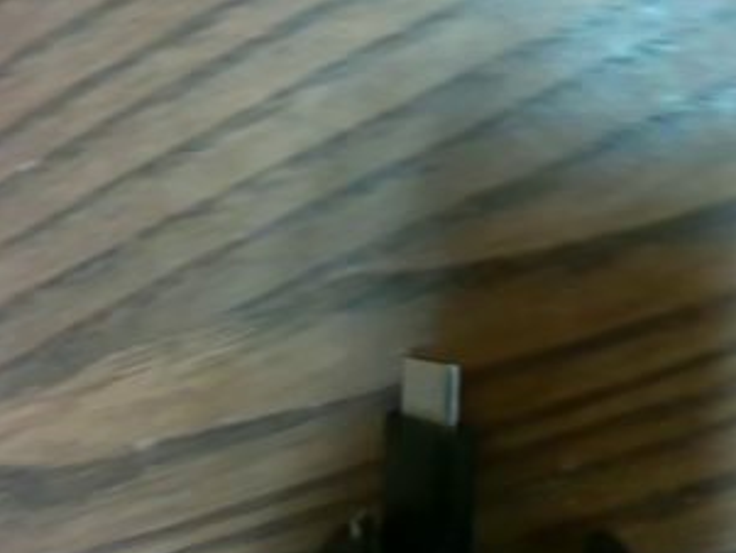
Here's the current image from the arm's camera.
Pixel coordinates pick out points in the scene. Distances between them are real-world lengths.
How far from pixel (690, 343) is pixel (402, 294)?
4 cm or so.

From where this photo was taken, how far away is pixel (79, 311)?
Looks like 11 cm.

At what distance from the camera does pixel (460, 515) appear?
Around 9 cm.

